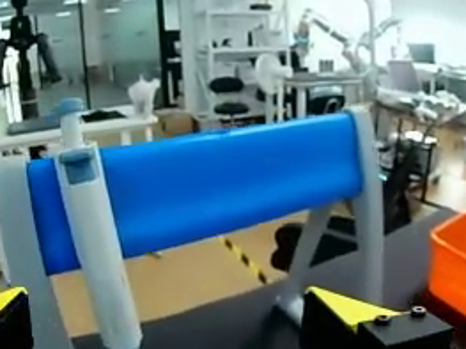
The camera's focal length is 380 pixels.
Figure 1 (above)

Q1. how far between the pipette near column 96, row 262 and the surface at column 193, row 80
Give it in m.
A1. 4.84 m.

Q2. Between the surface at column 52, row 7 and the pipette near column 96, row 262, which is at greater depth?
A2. The surface at column 52, row 7.

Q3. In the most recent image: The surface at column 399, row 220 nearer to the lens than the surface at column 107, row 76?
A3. Yes.

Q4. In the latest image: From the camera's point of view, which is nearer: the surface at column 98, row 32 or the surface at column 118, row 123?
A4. The surface at column 118, row 123.

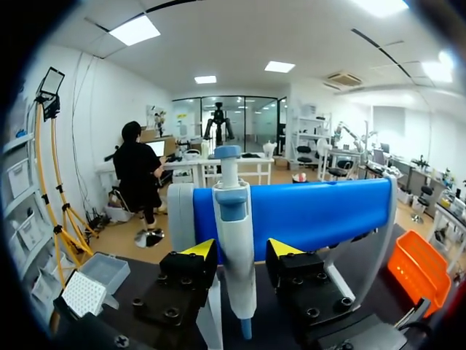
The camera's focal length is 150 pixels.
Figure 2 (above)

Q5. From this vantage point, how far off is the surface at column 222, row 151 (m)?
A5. 0.10 m.

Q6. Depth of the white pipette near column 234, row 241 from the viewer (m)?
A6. 0.09 m.

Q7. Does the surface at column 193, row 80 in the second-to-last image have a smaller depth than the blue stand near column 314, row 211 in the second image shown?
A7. No.

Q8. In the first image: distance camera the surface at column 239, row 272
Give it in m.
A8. 1.85 m.

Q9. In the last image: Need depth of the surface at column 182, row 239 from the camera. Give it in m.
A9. 0.11 m.

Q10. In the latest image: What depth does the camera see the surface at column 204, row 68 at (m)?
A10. 2.87 m.

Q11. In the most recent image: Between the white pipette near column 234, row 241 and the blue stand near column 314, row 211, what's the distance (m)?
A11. 0.08 m.

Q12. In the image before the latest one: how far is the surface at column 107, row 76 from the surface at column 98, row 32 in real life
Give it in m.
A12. 0.72 m.

